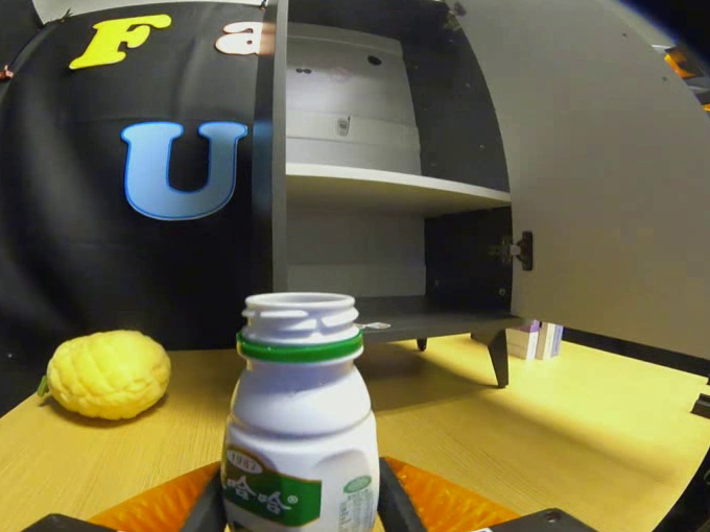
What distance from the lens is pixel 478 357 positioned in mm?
653

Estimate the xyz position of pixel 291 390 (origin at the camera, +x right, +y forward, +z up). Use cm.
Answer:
(-1.7, 8.8, -4.0)

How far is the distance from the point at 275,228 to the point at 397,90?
0.63 m

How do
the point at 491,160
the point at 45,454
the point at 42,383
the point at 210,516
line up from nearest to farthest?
1. the point at 210,516
2. the point at 45,454
3. the point at 42,383
4. the point at 491,160

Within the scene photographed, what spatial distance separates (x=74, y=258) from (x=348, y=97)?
0.76 metres

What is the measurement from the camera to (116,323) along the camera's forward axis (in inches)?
23.99

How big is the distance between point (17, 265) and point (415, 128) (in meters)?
1.04

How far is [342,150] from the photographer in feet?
2.15

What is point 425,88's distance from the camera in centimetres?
66.7

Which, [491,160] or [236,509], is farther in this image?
[491,160]

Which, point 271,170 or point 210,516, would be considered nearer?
point 210,516

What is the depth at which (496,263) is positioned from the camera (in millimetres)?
508

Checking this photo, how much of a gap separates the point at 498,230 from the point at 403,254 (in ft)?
0.76

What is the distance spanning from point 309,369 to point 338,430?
23 mm

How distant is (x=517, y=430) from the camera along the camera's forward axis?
34.3 centimetres

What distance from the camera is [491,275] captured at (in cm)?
52.0

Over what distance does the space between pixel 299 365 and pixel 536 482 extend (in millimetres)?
322

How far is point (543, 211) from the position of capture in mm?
408

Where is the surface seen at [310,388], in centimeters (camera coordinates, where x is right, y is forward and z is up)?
(-1.2, 8.9, -4.0)

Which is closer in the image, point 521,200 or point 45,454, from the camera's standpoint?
point 45,454

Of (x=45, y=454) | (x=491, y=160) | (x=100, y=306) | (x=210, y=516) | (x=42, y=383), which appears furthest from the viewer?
(x=100, y=306)

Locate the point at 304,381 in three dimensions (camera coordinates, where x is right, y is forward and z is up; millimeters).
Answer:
(-14, 89, -37)

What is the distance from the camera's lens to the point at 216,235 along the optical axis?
28.01 inches
